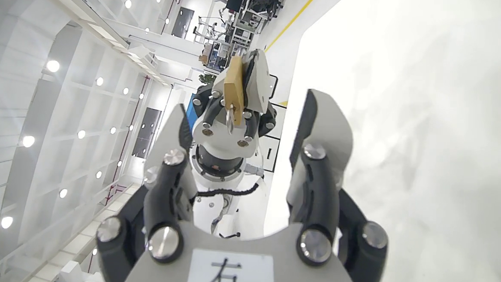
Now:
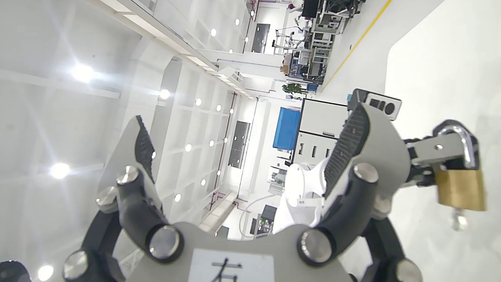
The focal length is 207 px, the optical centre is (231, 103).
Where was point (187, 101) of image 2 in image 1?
[85, 79]
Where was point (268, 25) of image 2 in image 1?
[192, 12]
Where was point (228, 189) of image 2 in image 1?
[129, 181]
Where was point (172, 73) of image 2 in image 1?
[67, 42]
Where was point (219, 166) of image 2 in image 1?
[120, 156]
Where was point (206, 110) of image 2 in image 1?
[109, 91]
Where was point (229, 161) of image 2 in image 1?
[134, 151]
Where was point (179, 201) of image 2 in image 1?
[66, 197]
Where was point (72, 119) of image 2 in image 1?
out of view
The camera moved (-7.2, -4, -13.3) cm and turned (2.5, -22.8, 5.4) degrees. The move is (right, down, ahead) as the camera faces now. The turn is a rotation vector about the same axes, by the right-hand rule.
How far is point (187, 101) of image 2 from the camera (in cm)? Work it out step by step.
Same point in image 1: (85, 79)
Lens distortion: small
Corrected for the turn = (85, 79) rotated by (-2.5, 22.8, -5.4) degrees = (185, 99)
Shift in x = 185 - 187 = -2 px, too small to triangulate
Depth by eye ~ 462.7 cm
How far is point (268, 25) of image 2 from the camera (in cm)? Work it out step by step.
Same point in image 1: (192, 12)
Lens distortion: small
Corrected for the turn = (192, 12) rotated by (-2.5, 22.8, -5.4) degrees = (267, 23)
Shift in y = 23 - 25 = -2 px, too small to triangulate
Depth by eye ~ 593.0 cm
